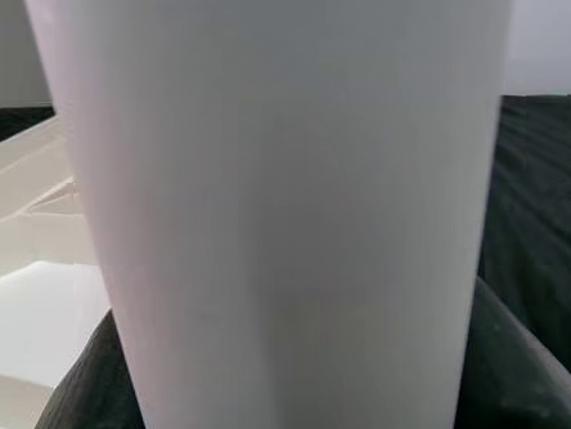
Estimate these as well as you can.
As the crow flies, the surface at 423,88 to the surface at 414,129 is 4 millimetres.
The leg seen at 290,218 sits 51 millimetres from the camera.
From the viewpoint of this photo, the surface at 403,162 is 51 millimetres away.
From where the picture was taken, the surface at 106,383 is about 59 millimetres away.
In this image, the depth of the surface at 376,4 is roughly 44 millimetres.
The surface at 423,88 lies at roughly 49 millimetres from the camera.
The surface at 67,403 appears at a camera distance of 58 millimetres.
